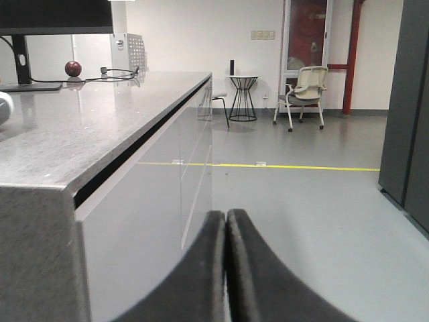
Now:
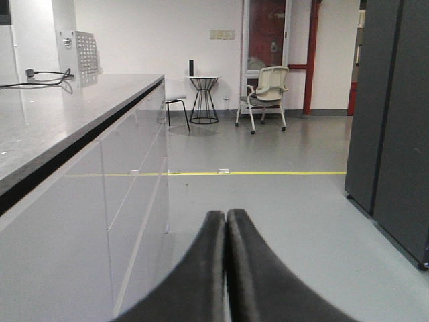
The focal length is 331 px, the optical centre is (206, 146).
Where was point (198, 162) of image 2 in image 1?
[237, 155]
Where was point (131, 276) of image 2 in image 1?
[190, 228]
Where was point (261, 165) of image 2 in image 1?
[298, 160]
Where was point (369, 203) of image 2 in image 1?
[400, 196]
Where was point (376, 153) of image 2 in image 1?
[409, 148]
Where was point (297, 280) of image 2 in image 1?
on the gripper
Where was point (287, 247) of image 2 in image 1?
[319, 230]
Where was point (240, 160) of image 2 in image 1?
[277, 155]
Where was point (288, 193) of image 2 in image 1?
[323, 185]
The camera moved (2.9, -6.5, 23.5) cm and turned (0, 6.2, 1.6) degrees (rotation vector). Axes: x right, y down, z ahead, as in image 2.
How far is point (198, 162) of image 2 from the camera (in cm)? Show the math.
Match in image 1: (237, 155)
Lens distortion: small
Corrected for the turn = (237, 155) rotated by (0, -6.2, -1.6) degrees = (201, 155)
Shift in y = 155 − 162 = -7 px, too small to triangulate
Depth ≈ 319.5 cm
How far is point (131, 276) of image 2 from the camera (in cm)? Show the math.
Match in image 1: (190, 228)
Lens distortion: small
Corrected for the turn = (190, 228) rotated by (0, -6.2, -1.6) degrees = (156, 230)
Shift in y = 230 − 276 = -46 px
Pixels from centre = 230 − 146 = 84 px
Depth = (focal length × move down − pixels from centre × move ahead) ÷ shift = (331 × (-6.5) − 84 × 23.5) ÷ (-46) = (-2151.5 − 1974) ÷ (-46) = -4125.5 ÷ (-46) = 89.7 cm
